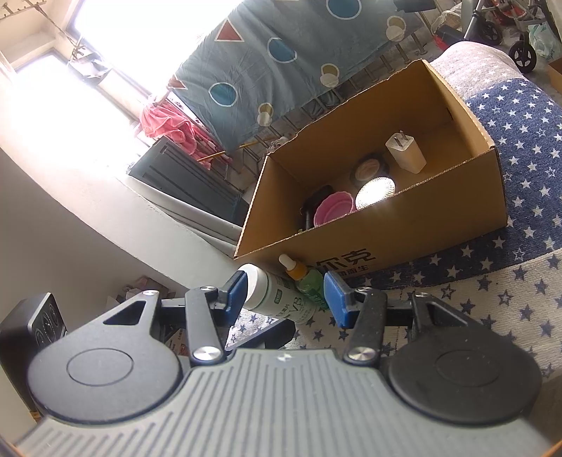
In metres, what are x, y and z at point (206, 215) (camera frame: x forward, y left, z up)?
(1.361, 0.415, -0.007)

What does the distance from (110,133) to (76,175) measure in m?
1.307

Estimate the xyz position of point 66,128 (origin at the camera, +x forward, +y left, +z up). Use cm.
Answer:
(153.4, 181.0, 71.8)

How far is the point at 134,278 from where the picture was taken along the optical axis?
111.5 cm

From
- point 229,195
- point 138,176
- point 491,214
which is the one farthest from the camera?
point 229,195

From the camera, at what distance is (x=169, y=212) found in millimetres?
1276

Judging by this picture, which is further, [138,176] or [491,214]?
[138,176]

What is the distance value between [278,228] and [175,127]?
1970 mm

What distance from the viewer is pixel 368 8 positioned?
4.065 feet

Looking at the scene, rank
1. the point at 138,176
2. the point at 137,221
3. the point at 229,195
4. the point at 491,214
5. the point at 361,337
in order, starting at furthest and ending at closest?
the point at 229,195, the point at 138,176, the point at 137,221, the point at 491,214, the point at 361,337

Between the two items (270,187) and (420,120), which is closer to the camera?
(420,120)

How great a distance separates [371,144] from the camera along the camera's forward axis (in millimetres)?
406

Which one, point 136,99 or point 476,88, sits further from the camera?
point 136,99

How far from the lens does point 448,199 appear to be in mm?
191

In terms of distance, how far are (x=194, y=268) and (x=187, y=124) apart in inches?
55.68

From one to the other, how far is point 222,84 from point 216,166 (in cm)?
72.0

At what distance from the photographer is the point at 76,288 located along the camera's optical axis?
108.3 centimetres

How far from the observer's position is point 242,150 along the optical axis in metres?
2.186

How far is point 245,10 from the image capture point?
1.348 metres

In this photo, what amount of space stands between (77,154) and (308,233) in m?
1.219

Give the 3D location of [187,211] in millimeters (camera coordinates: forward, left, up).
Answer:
(1310, 508, 17)

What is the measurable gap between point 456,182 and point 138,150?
233.0cm

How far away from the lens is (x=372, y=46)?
1.442 metres
